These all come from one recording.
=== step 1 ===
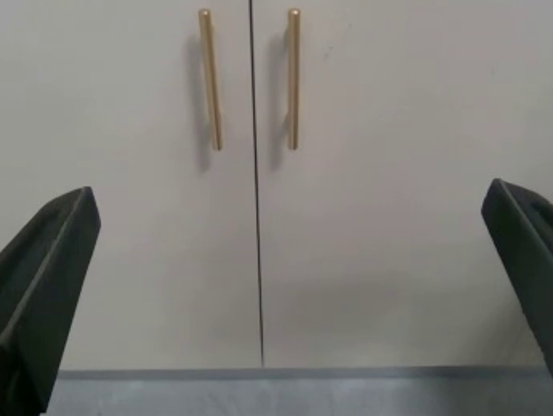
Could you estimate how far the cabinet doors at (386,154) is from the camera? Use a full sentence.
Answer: The estimated depth of the cabinet doors at (386,154) from the camera is 60.8 centimetres.
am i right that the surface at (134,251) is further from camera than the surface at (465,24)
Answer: yes
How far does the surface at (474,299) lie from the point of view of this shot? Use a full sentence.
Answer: The estimated depth of the surface at (474,299) from the camera is 77.5 centimetres.
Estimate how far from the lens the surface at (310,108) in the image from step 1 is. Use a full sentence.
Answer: The surface at (310,108) in the image from step 1 is at a depth of 56.6 centimetres.
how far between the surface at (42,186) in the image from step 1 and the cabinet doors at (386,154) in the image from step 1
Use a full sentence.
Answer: The actual distance between the surface at (42,186) in the image from step 1 and the cabinet doors at (386,154) in the image from step 1 is close to 41.4 centimetres.
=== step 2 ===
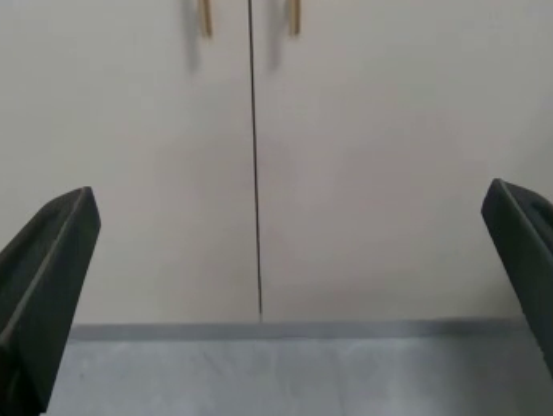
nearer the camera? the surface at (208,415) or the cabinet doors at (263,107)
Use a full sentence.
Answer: Of the surface at (208,415) and the cabinet doors at (263,107), the camera is closer to the cabinet doors at (263,107).
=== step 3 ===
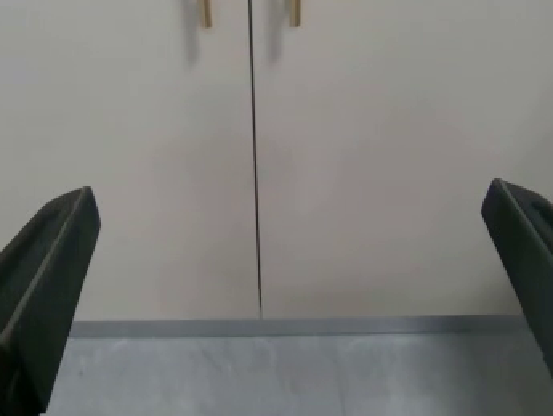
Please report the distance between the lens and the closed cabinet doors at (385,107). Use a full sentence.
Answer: Seen from the camera, the closed cabinet doors at (385,107) lie at a depth of 57.1 centimetres.
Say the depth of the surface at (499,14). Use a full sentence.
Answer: The estimated depth of the surface at (499,14) from the camera is 51.2 centimetres.
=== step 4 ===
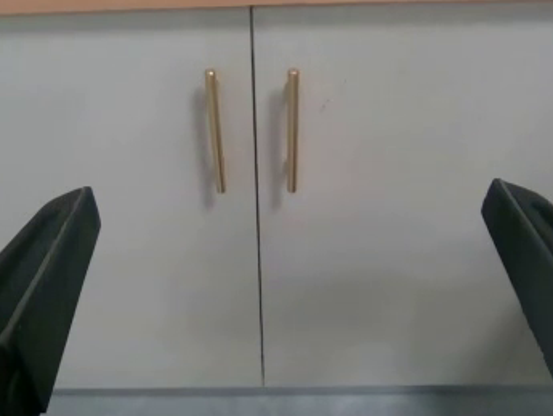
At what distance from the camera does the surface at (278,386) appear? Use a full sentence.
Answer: The surface at (278,386) appears at a camera distance of 91.4 centimetres.
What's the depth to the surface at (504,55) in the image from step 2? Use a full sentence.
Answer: The z-distance from the camera to the surface at (504,55) in the image from step 2 is 53.8 centimetres.
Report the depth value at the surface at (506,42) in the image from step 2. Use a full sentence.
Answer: The distance between the lens and the surface at (506,42) in the image from step 2 is 52.9 centimetres.
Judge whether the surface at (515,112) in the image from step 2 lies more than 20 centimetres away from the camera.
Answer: yes
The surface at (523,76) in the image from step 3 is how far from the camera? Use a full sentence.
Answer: The surface at (523,76) in the image from step 3 appears at a camera distance of 55.4 centimetres.
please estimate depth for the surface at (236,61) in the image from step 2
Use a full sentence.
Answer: Along the camera's viewing axis, the surface at (236,61) in the image from step 2 is 53.2 centimetres out.
